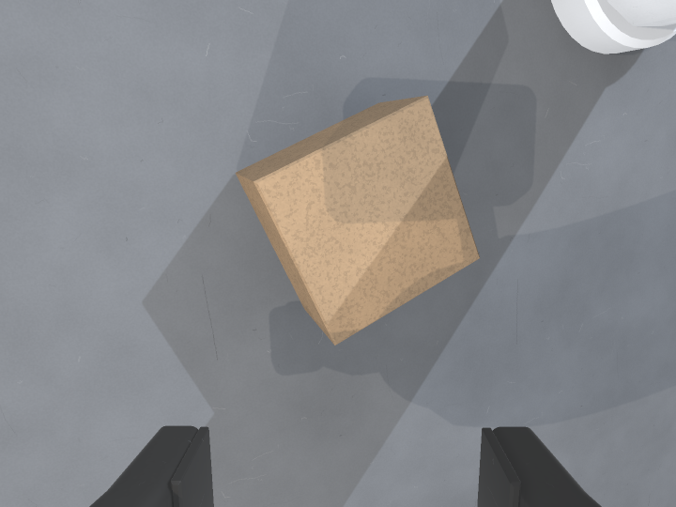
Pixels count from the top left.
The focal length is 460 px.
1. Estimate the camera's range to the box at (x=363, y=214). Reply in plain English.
The depth at the box at (x=363, y=214) is 163 mm.
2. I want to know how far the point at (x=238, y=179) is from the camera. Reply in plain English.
The range from the camera to the point at (x=238, y=179) is 184 mm.
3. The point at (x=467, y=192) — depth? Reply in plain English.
In this image, the depth of the point at (x=467, y=192) is roughly 225 mm.
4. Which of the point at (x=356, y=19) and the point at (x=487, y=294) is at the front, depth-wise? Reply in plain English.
Of the point at (x=356, y=19) and the point at (x=487, y=294), the lower depth value goes to the point at (x=356, y=19).
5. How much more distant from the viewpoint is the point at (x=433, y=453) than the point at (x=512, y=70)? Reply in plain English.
Depth-wise, the point at (x=433, y=453) exceeds the point at (x=512, y=70) by 39 mm.
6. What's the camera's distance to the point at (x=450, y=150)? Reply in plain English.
Seen from the camera, the point at (x=450, y=150) lies at a depth of 217 mm.
